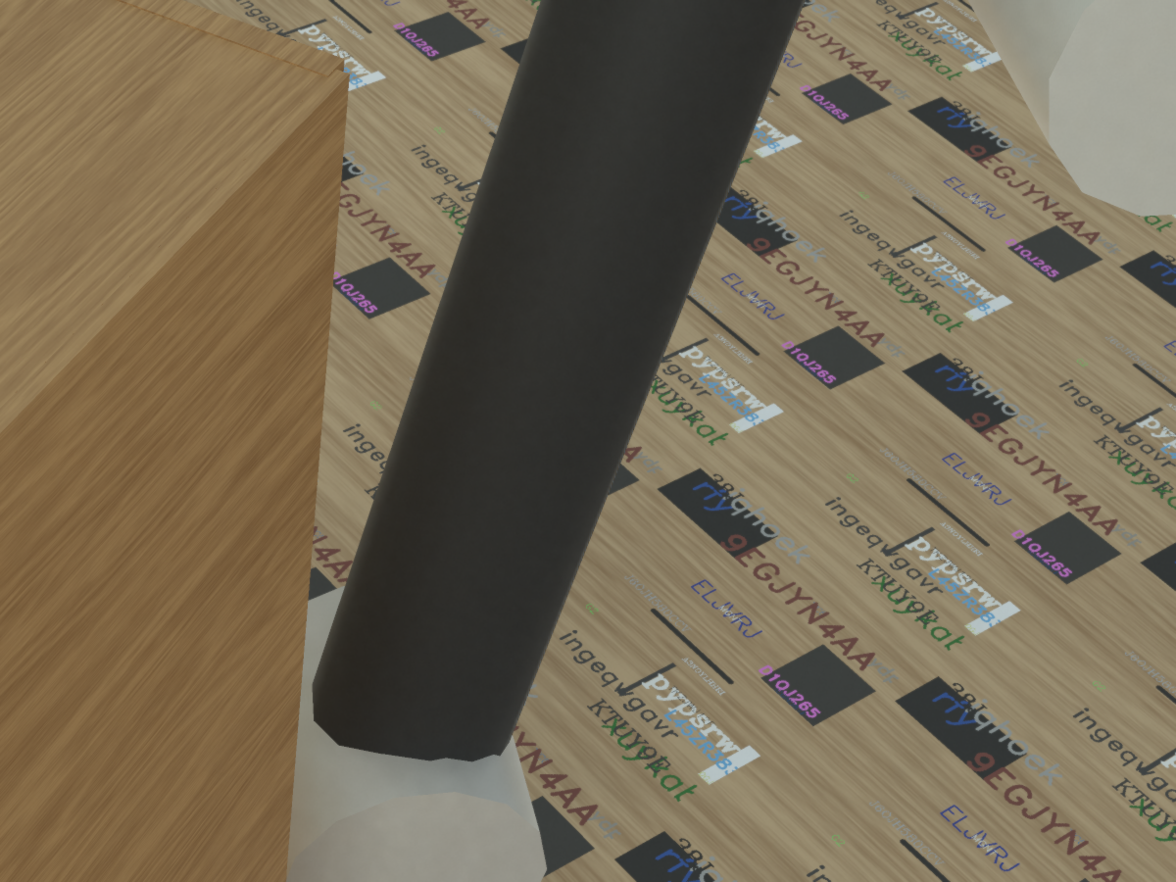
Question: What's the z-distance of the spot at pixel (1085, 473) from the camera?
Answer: 1394 mm

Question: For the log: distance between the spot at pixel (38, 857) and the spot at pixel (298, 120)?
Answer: 178 mm

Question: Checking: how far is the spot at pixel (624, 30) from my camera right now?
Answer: 789 mm

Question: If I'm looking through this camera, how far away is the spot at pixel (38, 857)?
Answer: 673 mm

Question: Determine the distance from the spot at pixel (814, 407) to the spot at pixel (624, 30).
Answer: 633 mm

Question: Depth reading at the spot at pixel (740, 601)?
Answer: 1302 mm

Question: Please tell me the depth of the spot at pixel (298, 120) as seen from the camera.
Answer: 661 mm

